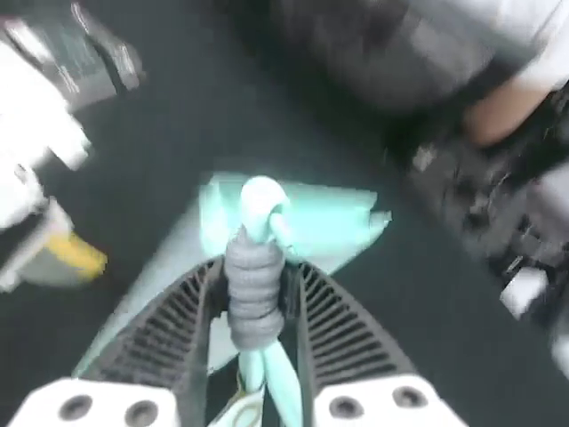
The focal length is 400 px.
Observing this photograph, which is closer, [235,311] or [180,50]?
[235,311]

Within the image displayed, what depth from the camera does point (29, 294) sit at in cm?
29.3

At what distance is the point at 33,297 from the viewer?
293 mm

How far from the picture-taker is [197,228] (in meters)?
0.352

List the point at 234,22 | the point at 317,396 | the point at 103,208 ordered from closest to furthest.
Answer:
the point at 317,396
the point at 103,208
the point at 234,22

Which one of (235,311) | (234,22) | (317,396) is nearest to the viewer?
(317,396)

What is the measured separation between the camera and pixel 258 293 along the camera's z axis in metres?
0.125

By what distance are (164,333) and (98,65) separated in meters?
0.365

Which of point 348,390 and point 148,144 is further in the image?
point 148,144

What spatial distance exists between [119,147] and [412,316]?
314mm

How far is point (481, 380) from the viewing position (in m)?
0.385

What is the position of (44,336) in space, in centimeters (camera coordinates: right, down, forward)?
(-17.7, 8.7, 28.6)

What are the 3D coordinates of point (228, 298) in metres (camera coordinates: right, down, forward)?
(-0.021, 0.028, 0.132)

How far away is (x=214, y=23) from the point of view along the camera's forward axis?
452 millimetres

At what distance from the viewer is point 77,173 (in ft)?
1.106

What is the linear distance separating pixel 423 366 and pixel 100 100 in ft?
1.264

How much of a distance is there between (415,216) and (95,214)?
12.34 inches

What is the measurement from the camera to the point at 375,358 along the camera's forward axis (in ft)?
0.289

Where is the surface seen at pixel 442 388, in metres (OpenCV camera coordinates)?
(0.137, 0.160, 0.368)

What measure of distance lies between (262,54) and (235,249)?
38.5 centimetres

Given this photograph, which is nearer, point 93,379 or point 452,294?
point 93,379

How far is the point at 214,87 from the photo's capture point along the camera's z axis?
41.7 cm
